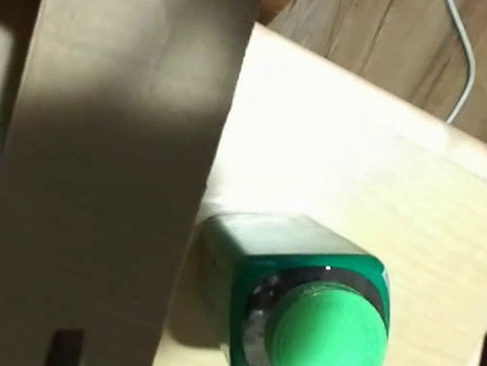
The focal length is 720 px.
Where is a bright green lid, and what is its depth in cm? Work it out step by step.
Position in the image: (324, 328)
Endpoints: (266, 329), (383, 353)
Apparent size = √((383 - 266)² + (353 - 329)²) = 119 px
True size ≈ 5.9 cm
Distance = focal length × true size / apparent size = 720 × 5.9 / 119 = 35.7 cm
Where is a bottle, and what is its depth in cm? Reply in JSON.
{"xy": [294, 285], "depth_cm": 36.5}
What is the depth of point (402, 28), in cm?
126.7
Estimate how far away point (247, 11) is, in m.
0.26
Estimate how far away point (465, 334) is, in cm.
57.4
